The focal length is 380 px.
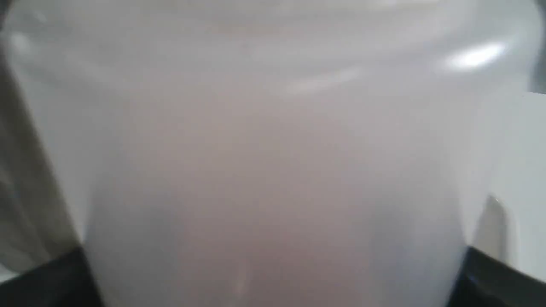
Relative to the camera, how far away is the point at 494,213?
0.235 metres

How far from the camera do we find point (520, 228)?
0.228 m

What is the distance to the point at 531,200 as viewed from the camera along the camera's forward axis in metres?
0.251

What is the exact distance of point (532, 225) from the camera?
0.231 metres

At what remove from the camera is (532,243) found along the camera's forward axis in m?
0.219

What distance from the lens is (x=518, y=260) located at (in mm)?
206

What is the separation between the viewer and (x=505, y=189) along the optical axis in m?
0.258
